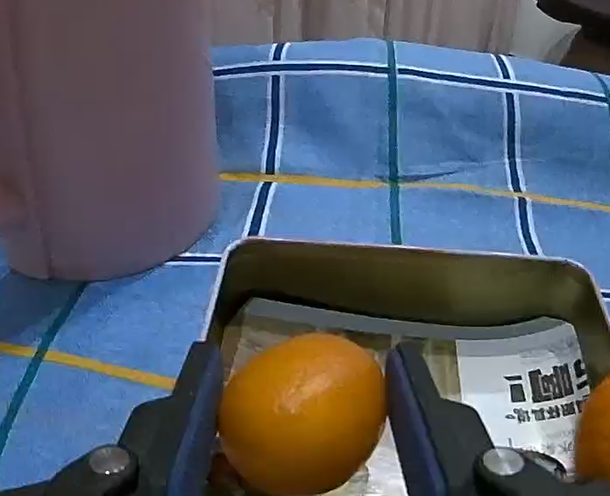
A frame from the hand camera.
1. Which one is closer up, the point at (x=539, y=44) or the point at (x=132, y=53)? Use a full sentence.
In this photo, of the point at (x=539, y=44) and the point at (x=132, y=53), the one closer to the camera is the point at (x=132, y=53).
2. Estimate how far from the lens the point at (x=112, y=212) is. Report lengths in centimetres. Use a full sentence.
From where the picture was taken, the point at (x=112, y=212) is about 23.9 cm away.
3. depth of the point at (x=433, y=91)
Report lengths in centimetres. Use a full sentence.
The point at (x=433, y=91) has a depth from the camera of 32.8 cm.
4. Okay, how far behind the point at (x=358, y=453) does the point at (x=467, y=72) sit? Report lengths in centimetres. Use a full sentence.
The depth of the point at (x=467, y=72) minus the depth of the point at (x=358, y=453) comes out to 22.5 cm.
